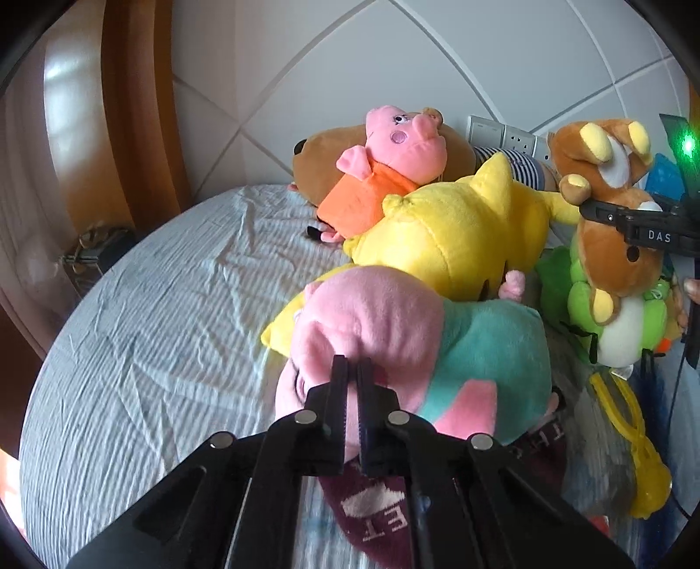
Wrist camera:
Please verify whether the lens is less than 15 centimeters from point column 253, row 273. (Y/N)
Answer: N
Kindly provide the distance between point column 250, row 401 and point column 209, row 111.
Answer: 57.7 centimeters
Quick check: how far is point column 253, row 273 from point column 334, row 93?
Answer: 38.5 centimeters
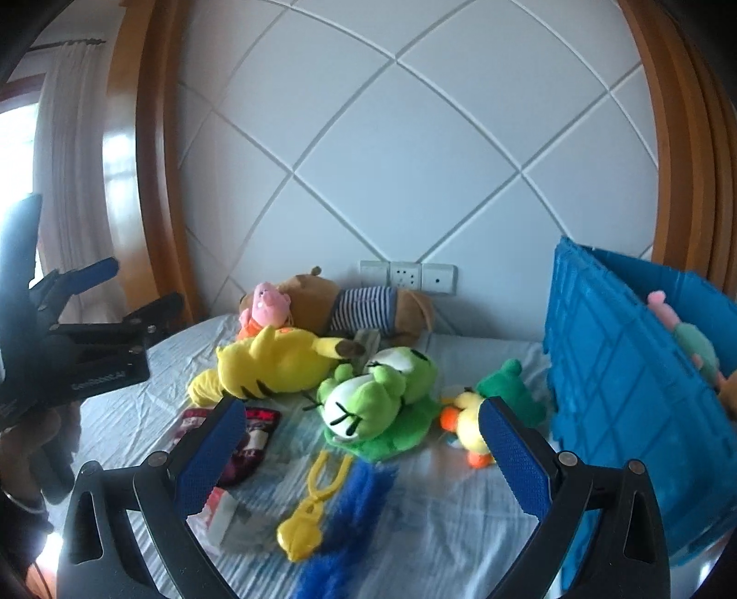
Please verify whether the lens is less than 110 centimeters from point column 153, row 176. (Y/N)
Answer: Y
Kindly provide the distance between point column 153, row 176 and point column 130, row 247.
Answer: 29.1 centimeters
Quick check: how far is point column 201, row 310 from point column 430, row 319?
Answer: 81.3 centimeters
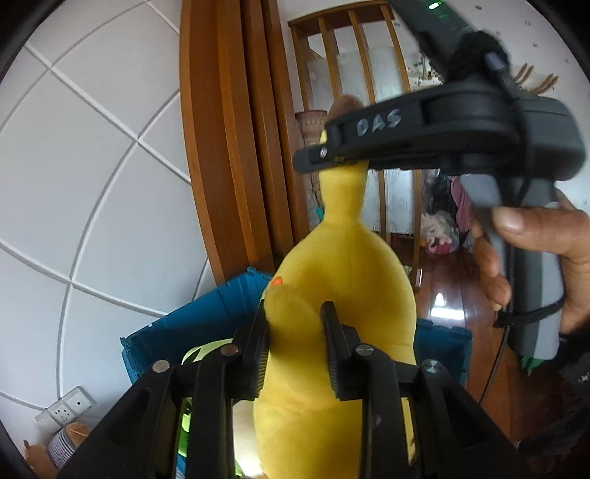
Please verify whether the lens is less than 130 centimeters from point column 193, row 277. (Y/N)
Answer: Y
Kindly provide the distance between point column 220, row 297 and point column 160, row 250.
Answer: 23.4 centimeters
Quick check: how far is point column 193, row 277 from point column 169, row 348?
Answer: 28.5 centimeters
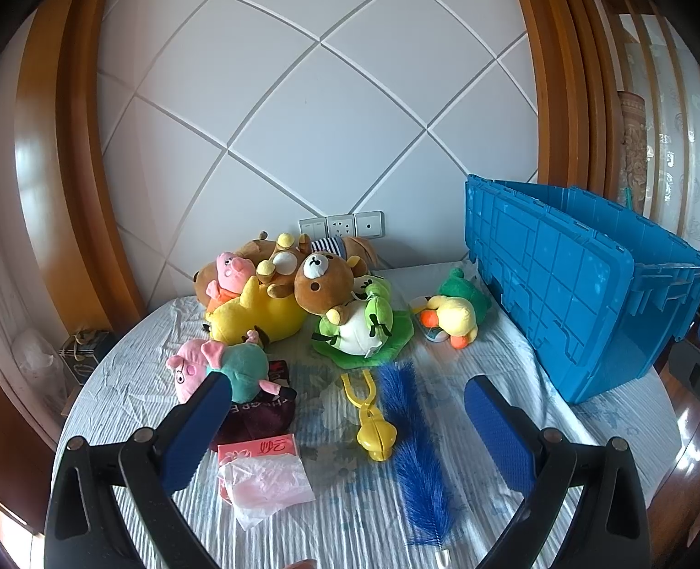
Please verify whether the lens is less than 100 centimeters from point column 475, row 348. (Y/N)
Answer: Y
Kindly provide the distance between point column 159, row 297 and point column 128, row 405.
Answer: 52.8 centimeters
Quick check: how far is point column 534, row 204 from point column 365, row 377?
Answer: 42.9 centimeters
